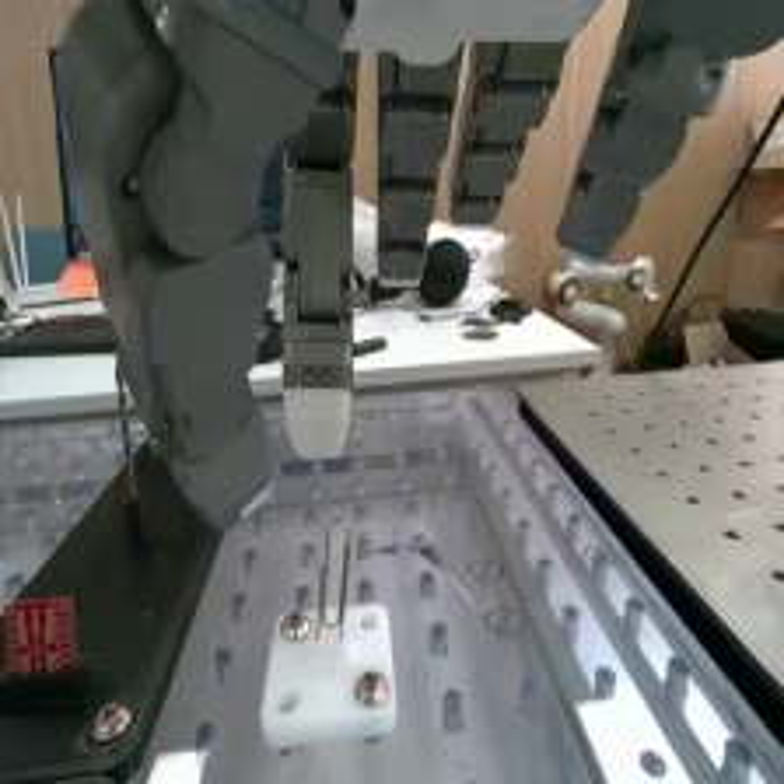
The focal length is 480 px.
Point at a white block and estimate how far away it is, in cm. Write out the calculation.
Pixel: (313, 684)
Opposite edges: (267, 677), (393, 677)
Size in the image = 393 − 267 = 126 px
Actual size ≈ 3.9 cm
Distance = focal length × actual size ÷ size in the image = 480 × 3.9 ÷ 126 = 14.9 cm
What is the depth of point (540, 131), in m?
2.431
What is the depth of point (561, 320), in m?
2.521
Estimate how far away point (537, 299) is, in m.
2.572
